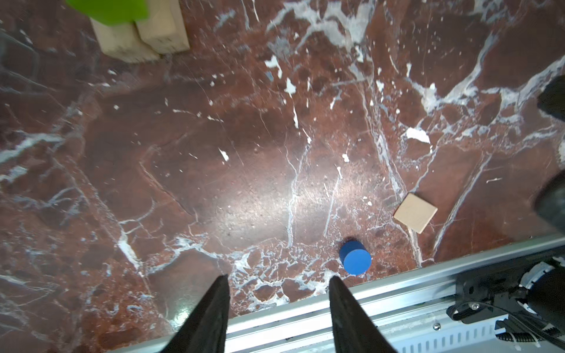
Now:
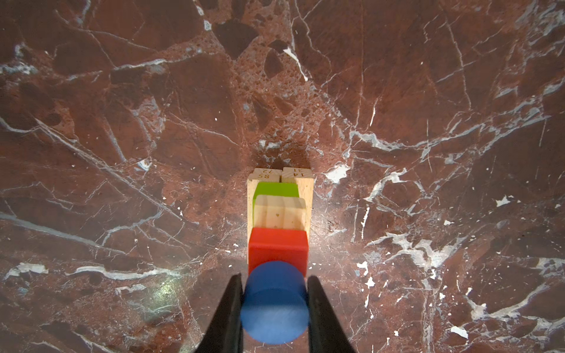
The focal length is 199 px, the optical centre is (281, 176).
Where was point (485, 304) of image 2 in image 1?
[433, 85]
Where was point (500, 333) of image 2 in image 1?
[464, 124]
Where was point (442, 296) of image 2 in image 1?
[381, 85]
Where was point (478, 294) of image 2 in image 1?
[421, 72]
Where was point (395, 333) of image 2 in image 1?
[345, 158]
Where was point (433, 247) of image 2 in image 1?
[346, 11]
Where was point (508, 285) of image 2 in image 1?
[450, 48]
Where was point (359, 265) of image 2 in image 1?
[268, 63]
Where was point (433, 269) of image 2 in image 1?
[357, 47]
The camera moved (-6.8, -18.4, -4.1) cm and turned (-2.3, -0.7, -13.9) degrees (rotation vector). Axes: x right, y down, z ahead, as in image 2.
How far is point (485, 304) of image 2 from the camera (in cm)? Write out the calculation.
In image 1: (433, 85)
Lens distortion: small, but non-square pixels can throw off triangulation
Depth ≈ 22.2 cm
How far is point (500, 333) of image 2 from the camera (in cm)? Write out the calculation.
In image 1: (464, 124)
Lens distortion: small, but non-square pixels can throw off triangulation
Depth ≈ 23.4 cm
